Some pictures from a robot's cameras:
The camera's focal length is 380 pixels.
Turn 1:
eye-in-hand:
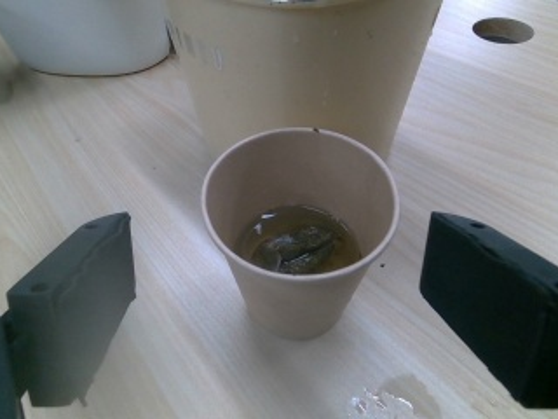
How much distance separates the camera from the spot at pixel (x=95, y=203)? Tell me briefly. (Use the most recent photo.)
Estimated at 250 millimeters.
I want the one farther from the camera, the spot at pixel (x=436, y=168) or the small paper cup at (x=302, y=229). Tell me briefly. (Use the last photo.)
The spot at pixel (x=436, y=168), I'd say.
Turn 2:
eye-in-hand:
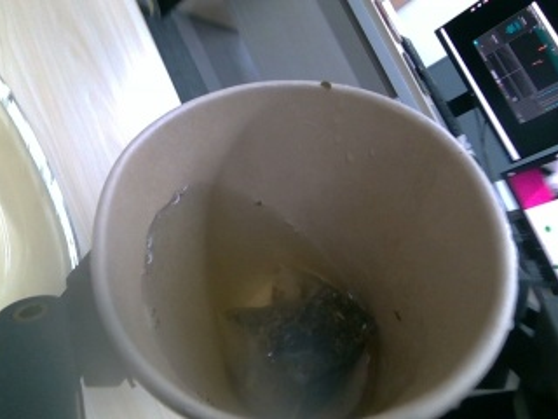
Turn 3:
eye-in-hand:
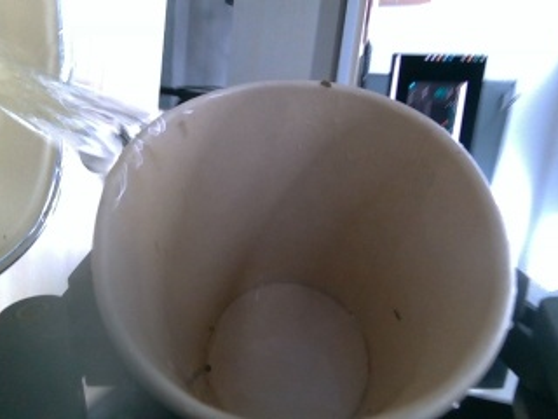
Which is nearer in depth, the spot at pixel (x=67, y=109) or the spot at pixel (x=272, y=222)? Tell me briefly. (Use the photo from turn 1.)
The spot at pixel (x=272, y=222), I think.
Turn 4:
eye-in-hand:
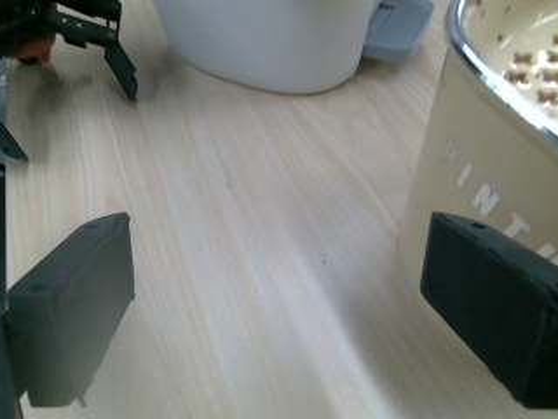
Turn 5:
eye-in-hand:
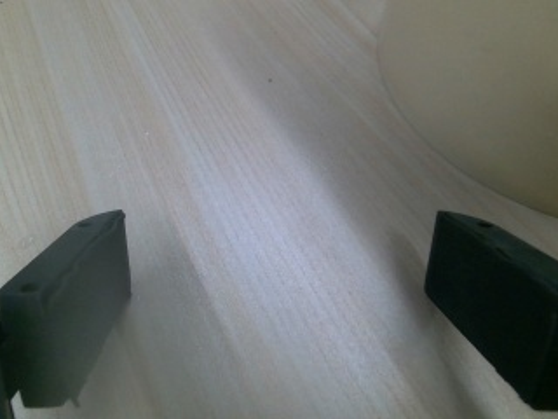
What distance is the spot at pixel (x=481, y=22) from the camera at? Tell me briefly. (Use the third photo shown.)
Around 1999 millimeters.
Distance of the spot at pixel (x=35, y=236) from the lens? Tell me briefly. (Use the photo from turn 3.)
It's roughly 117 millimeters from the lens.
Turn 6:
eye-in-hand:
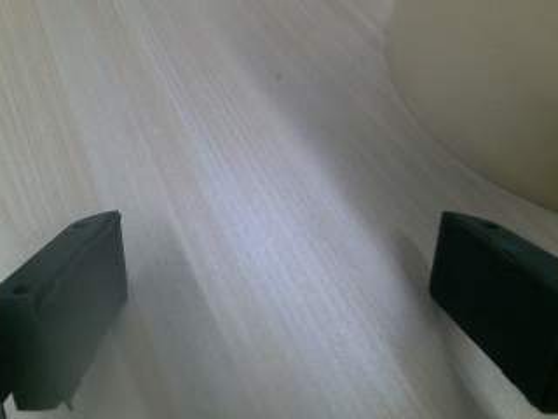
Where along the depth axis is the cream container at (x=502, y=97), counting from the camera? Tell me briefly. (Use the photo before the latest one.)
It's about 102 millimeters away.
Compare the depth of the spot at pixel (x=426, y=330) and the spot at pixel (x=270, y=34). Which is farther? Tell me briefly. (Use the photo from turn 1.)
The spot at pixel (x=426, y=330) is more distant.
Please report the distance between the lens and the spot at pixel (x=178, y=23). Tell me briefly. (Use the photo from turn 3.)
About 1533 millimeters from the camera.
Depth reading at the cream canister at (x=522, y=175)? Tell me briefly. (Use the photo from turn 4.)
It's roughly 105 millimeters from the lens.
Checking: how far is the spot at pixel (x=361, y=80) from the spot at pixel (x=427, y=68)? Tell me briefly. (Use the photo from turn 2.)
I'd say 575 millimeters.
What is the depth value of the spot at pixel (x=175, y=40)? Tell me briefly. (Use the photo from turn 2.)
The spot at pixel (x=175, y=40) sits about 1650 millimeters away.
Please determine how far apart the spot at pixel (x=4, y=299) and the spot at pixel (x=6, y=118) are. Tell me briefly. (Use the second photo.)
Somewhere around 66 millimeters.
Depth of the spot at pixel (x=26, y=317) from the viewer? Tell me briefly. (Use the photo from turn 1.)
It's roughly 59 millimeters from the lens.
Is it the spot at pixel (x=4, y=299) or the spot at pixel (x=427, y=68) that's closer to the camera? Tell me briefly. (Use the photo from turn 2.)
Closer: the spot at pixel (x=4, y=299)
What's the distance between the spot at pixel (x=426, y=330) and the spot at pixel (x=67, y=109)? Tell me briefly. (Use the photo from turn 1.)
About 327 millimeters, straight-line.
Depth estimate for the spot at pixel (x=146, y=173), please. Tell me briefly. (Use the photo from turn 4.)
Roughly 257 millimeters from the viewpoint.
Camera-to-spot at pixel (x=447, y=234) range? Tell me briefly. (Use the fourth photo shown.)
The depth is 91 millimeters.
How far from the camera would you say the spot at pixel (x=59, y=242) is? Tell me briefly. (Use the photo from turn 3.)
Looks like 285 millimeters.
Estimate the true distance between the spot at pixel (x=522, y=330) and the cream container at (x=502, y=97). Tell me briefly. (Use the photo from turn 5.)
It comes to 62 millimeters.
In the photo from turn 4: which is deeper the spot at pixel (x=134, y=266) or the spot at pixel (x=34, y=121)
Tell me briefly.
The farther one is the spot at pixel (x=34, y=121).
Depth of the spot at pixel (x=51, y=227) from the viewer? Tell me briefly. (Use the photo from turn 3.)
Roughly 274 millimeters from the viewpoint.
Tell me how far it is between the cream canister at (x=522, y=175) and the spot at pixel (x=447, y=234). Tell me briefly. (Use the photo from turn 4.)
About 32 millimeters.
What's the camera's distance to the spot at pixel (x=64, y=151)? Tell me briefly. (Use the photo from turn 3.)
About 122 millimeters from the camera.
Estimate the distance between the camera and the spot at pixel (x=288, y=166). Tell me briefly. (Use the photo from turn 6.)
121 millimeters from the camera.
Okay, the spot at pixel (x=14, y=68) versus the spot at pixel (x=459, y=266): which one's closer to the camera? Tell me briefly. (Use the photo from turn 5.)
Looks like the spot at pixel (x=459, y=266).
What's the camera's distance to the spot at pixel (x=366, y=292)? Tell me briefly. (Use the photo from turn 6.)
Somewhere near 104 millimeters.
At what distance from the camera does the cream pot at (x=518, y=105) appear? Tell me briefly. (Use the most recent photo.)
I'd estimate 103 millimeters.
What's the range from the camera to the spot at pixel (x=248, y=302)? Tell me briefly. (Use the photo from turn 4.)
The camera is 206 millimeters from the spot at pixel (x=248, y=302).
